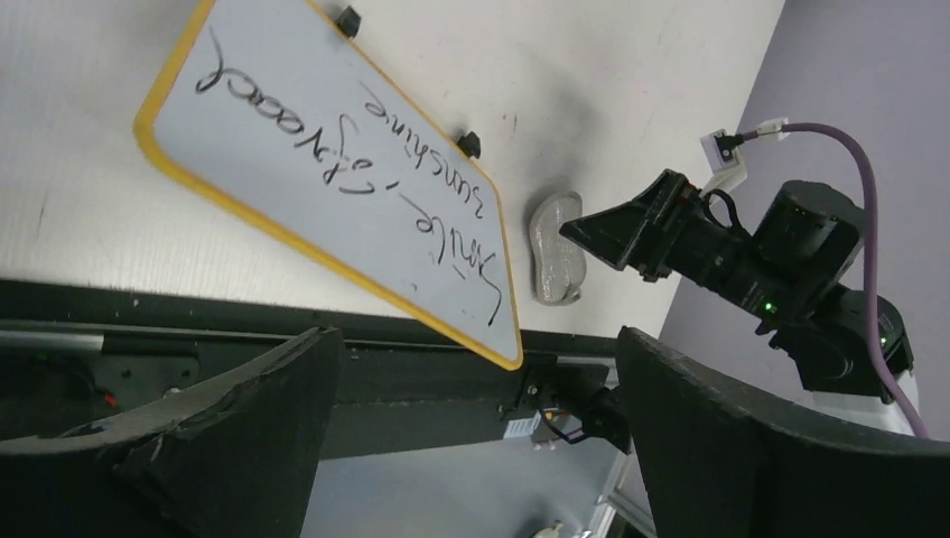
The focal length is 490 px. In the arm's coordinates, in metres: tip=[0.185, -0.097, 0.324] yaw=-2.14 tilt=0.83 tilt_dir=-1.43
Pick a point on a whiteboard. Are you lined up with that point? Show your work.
Whiteboard: at (278, 126)
Going straight down, the gripper lands at: (309, 235)
Offset right in the picture ≈ 0.006 m (as if seen from straight overhead; perspective puts the point's pixel left of the landing spot)
Offset up in the picture ≈ 0.050 m
Picture right, in the arm's axes = (cos(yaw), sin(yaw)) = (cos(-2.14), sin(-2.14)) = (-0.539, -0.842)
Picture up, in the arm's axes = (-sin(yaw), cos(yaw)) = (0.842, -0.539)
Move = offset right × picture right + offset up × picture up = 0.006 × (-0.539, -0.842) + 0.050 × (0.842, -0.539) = (0.039, -0.032) m
Target = tip + move = (0.185, -0.097) + (0.039, -0.032) = (0.224, -0.129) m
Distance to move = √(0.039² + (-0.032)²) = 0.050 m
Lined up (within 0.02 m)? 0.050 ≥ 0.02, so no
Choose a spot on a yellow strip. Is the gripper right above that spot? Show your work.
Yellow strip: at (143, 126)
Going straight down, the gripper lands at: (309, 235)
Offset right in the picture ≈ -0.060 m
Offset up in the picture ≈ 0.057 m
Picture right, in the arm's axes = (cos(yaw), sin(yaw)) = (cos(-2.14), sin(-2.14)) = (-0.539, -0.842)
Picture up, in the arm's axes = (-sin(yaw), cos(yaw)) = (0.842, -0.539)
Move = offset right × picture right + offset up × picture up = -0.060 × (-0.539, -0.842) + 0.057 × (0.842, -0.539) = (0.080, 0.020) m
Target = tip + move = (0.185, -0.097) + (0.080, 0.020) = (0.265, -0.077) m
Distance to move = √(0.080² + 0.020²) = 0.082 m
Lined up (within 0.02 m)? 0.082 ≥ 0.02, so no
